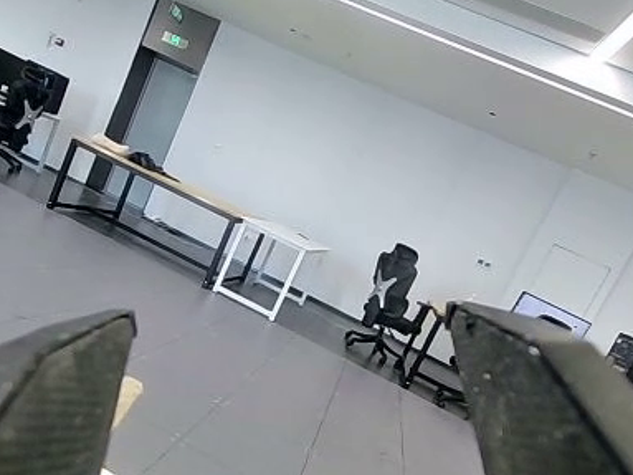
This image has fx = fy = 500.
farther object (point [9, 467] | point [90, 333]): Point [90, 333]
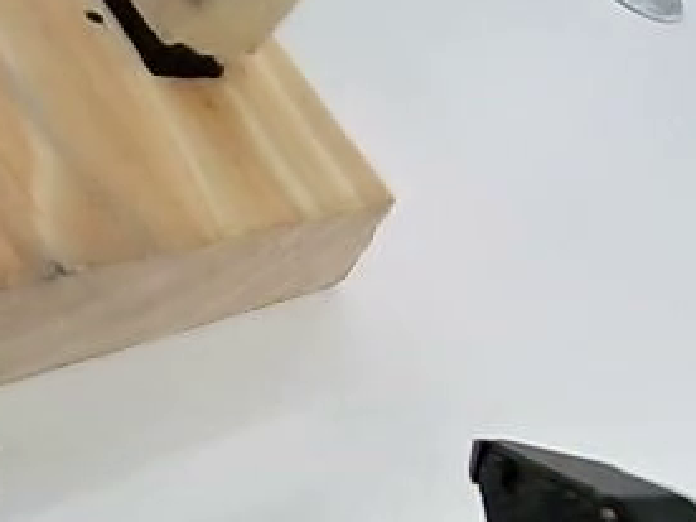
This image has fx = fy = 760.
farther object (point [308, 361] | point [112, 268]): Point [308, 361]
